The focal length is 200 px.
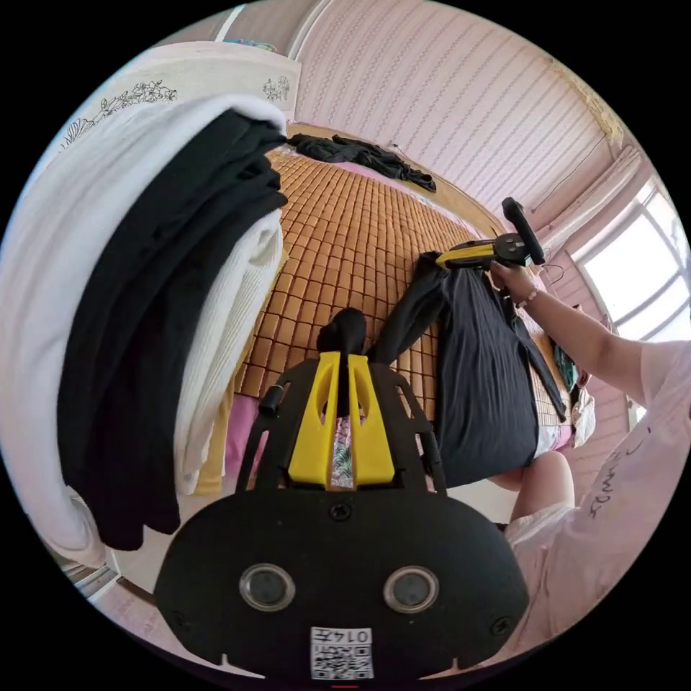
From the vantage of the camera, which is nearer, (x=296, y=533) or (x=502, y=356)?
(x=296, y=533)

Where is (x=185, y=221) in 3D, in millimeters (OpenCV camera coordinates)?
(-104, -84, 88)

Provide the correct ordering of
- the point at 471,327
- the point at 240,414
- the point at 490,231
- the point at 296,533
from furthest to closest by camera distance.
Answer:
the point at 490,231 → the point at 471,327 → the point at 240,414 → the point at 296,533

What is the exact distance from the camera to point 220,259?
113mm

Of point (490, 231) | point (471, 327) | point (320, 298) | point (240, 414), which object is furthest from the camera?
point (490, 231)

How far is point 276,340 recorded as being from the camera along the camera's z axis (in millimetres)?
290

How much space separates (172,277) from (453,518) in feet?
0.589

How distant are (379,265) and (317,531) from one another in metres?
0.467

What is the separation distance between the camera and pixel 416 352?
1.198 feet

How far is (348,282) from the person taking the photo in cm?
37.0

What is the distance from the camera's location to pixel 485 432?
35.7 cm

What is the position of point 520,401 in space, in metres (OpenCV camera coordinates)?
(0.498, 0.139, 0.444)

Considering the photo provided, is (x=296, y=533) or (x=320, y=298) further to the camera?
(x=320, y=298)

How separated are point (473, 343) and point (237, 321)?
48.1cm

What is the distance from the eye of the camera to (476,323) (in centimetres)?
46.6

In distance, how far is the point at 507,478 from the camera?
0.525 meters

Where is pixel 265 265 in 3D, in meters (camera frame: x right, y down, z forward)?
(-0.073, -0.079, 0.166)

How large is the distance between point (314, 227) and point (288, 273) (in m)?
0.172

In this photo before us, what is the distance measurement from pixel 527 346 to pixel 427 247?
0.503 meters

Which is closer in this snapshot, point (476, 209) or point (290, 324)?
point (290, 324)

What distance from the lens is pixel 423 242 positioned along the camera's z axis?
0.552 meters

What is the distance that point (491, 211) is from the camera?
154.1 centimetres

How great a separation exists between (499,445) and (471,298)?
0.397m
